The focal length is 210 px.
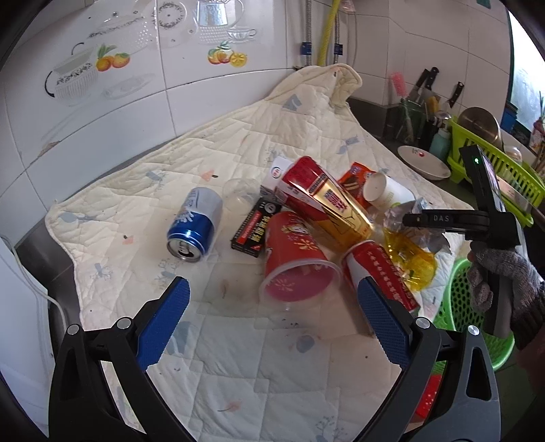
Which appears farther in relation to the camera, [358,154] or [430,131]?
[430,131]

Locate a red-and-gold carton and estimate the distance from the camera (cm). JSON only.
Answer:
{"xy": [327, 204], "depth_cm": 25.5}

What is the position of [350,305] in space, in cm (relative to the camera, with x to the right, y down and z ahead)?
(9.7, 11.0, 24.1)

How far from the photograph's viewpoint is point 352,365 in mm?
184

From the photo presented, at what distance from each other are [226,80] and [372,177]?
14.24 inches

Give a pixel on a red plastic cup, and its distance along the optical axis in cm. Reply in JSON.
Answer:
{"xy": [293, 258], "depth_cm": 20.4}

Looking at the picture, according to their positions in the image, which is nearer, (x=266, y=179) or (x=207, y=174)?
(x=266, y=179)

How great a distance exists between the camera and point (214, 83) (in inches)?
14.43

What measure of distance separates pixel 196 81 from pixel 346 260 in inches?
16.67

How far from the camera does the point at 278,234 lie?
25.0 centimetres

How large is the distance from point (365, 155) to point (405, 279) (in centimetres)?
35.3

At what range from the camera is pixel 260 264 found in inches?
11.53

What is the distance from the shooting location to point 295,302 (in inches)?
9.80

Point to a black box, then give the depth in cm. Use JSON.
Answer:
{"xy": [254, 226], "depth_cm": 31.8}

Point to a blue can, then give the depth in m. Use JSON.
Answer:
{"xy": [196, 224], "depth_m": 0.275}

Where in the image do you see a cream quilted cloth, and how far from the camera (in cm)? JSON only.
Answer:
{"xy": [238, 136], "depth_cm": 43.9}

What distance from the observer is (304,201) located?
25.9 centimetres

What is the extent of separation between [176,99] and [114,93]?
0.428 ft

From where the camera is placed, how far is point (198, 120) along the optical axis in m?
0.392

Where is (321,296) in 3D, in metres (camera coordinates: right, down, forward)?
(0.061, 0.099, 0.253)

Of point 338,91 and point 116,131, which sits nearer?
point 116,131

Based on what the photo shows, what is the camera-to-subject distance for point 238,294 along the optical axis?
25.7 cm
